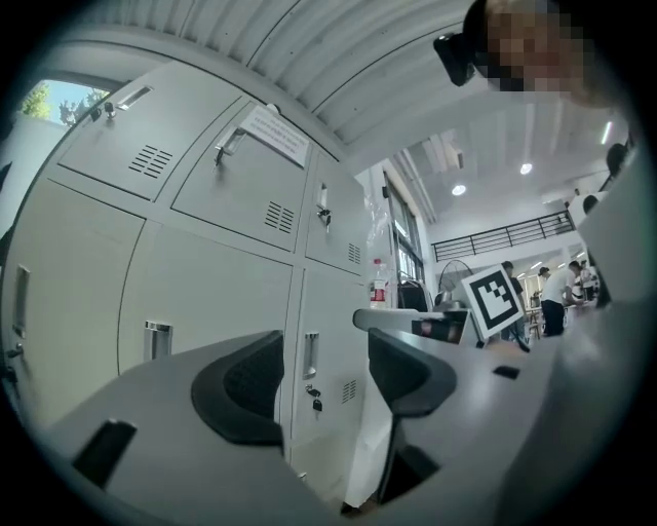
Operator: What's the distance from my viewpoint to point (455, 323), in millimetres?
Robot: 130 millimetres
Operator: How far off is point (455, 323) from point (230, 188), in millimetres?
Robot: 415 millimetres
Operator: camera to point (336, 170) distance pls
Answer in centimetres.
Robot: 56.0 centimetres
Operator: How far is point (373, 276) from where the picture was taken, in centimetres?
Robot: 66.2 centimetres
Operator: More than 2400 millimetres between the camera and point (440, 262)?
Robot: Yes
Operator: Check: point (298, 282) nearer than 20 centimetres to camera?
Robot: No
